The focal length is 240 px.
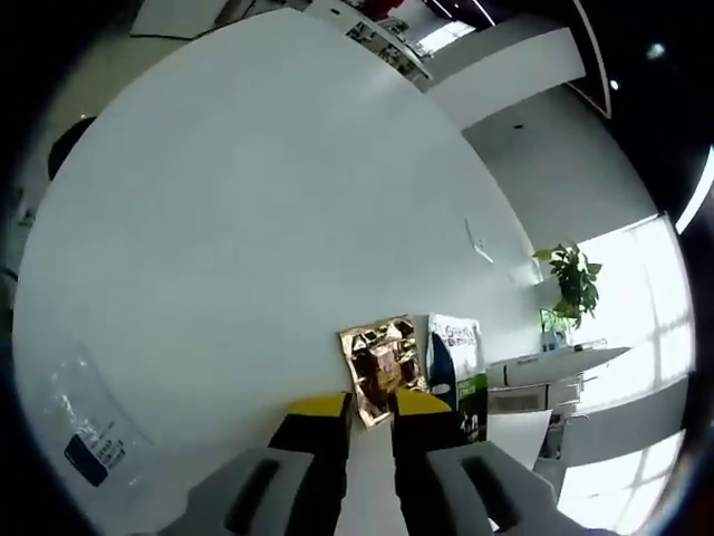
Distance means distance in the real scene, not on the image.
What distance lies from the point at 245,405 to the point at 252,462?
0.04 metres

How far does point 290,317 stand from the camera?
0.11 meters

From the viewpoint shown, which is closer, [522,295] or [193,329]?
[193,329]

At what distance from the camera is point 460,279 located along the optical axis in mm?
251

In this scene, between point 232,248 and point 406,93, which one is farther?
point 406,93

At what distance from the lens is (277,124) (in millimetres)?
133

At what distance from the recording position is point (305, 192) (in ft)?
0.45

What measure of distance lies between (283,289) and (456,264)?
8.15 inches

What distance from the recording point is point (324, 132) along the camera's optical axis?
16.6 centimetres

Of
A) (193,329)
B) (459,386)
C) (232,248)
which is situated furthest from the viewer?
(459,386)

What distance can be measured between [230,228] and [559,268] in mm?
1170

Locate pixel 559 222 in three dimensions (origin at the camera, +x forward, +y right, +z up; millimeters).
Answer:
(1791, 1990, 619)

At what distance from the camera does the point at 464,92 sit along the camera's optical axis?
160.8 cm

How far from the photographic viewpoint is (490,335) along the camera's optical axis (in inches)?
11.14

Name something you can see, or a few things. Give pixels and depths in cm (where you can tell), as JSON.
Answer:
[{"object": "white table", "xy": [245, 246], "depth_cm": 10.2}, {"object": "blue label", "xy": [85, 460]}, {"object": "flat gold foil sachet", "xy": [382, 355], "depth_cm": 14.0}, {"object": "potted plant", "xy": [571, 279]}, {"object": "flat green-and-white product packet", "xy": [457, 369], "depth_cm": 19.3}]

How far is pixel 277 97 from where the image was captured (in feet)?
0.46

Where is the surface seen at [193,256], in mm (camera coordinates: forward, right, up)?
(83, -77, 12)

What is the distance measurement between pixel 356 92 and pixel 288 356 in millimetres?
315
